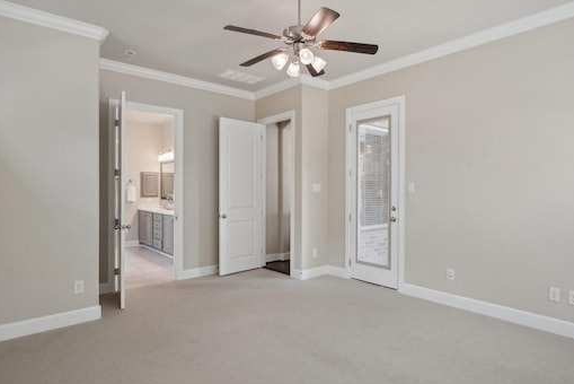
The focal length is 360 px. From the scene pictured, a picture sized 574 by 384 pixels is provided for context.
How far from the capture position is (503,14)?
123 inches

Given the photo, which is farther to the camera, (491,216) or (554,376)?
(491,216)

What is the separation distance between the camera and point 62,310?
134 inches

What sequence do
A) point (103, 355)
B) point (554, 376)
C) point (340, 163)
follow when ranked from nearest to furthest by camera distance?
point (554, 376)
point (103, 355)
point (340, 163)

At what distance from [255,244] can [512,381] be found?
389 centimetres

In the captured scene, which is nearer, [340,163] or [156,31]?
[156,31]

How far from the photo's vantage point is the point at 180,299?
4.15m

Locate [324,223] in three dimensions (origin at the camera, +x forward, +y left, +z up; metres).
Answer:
(5.28, -0.56, -0.46)

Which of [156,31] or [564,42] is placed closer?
[564,42]

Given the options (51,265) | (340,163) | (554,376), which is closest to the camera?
(554,376)

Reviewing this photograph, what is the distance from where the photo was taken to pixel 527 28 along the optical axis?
3220mm

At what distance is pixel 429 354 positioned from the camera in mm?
2754

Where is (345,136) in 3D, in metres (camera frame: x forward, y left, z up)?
(5.02, -0.83, 0.79)

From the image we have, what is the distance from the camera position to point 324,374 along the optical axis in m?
2.48

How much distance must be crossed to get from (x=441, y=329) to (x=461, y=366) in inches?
27.3

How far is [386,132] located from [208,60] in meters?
2.37

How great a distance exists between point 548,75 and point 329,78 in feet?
8.68

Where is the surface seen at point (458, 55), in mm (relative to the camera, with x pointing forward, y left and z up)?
(3762, -1837, 1454)

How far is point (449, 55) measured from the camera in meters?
3.84

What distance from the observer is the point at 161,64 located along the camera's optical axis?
4551 mm

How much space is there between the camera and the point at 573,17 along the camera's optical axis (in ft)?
9.72

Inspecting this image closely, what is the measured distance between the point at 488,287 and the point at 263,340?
7.60ft

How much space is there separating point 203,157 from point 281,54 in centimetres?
286
